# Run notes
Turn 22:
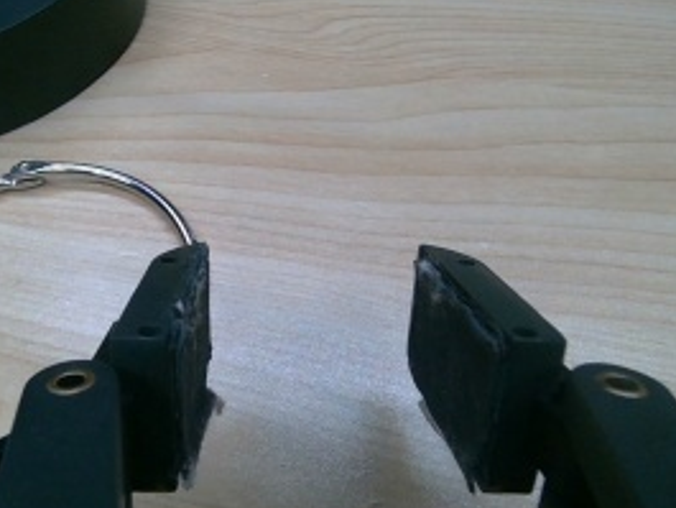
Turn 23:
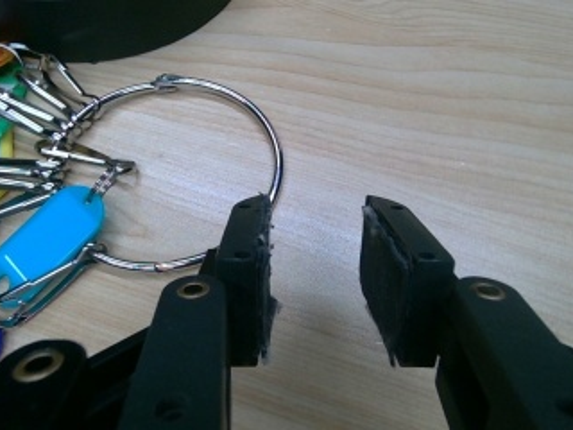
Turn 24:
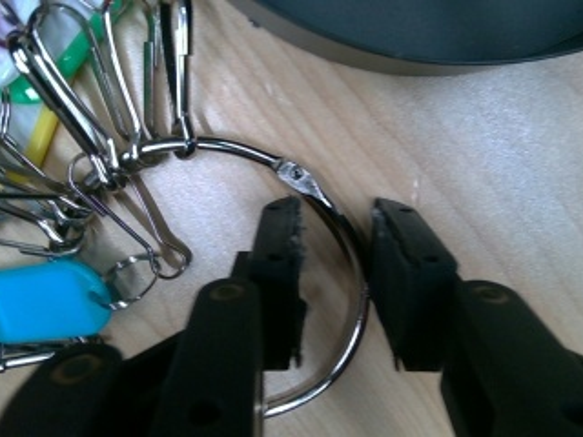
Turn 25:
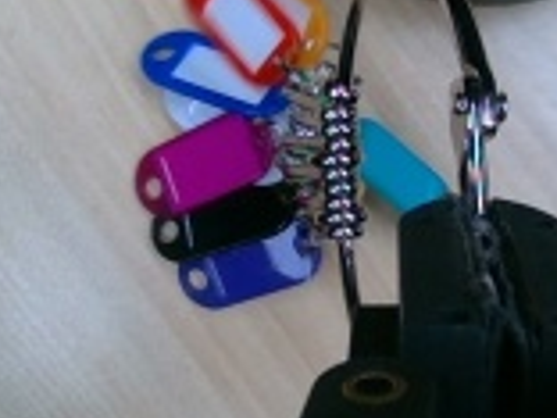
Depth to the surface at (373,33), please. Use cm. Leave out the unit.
24.5
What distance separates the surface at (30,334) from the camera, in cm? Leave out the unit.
25.1
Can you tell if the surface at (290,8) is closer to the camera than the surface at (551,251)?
No
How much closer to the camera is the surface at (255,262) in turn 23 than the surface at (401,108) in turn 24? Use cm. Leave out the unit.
2.6
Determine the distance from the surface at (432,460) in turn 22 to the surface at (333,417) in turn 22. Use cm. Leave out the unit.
2.2
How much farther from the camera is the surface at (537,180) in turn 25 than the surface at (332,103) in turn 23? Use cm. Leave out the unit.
8.1
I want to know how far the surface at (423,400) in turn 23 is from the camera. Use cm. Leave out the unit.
12.1
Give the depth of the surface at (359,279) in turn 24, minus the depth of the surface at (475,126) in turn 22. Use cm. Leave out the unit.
-6.4
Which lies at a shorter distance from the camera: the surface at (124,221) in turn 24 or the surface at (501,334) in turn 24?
surface at (501,334) in turn 24
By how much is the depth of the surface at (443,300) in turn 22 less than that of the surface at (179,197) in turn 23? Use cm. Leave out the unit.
5.8
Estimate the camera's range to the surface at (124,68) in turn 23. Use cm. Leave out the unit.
17.3
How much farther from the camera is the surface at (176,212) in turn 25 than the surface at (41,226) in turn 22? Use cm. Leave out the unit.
9.3
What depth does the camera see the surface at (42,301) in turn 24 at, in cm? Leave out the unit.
10.8
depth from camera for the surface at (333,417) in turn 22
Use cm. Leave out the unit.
12.1
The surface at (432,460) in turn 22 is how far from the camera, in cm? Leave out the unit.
11.8
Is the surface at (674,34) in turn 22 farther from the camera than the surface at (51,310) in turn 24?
Yes
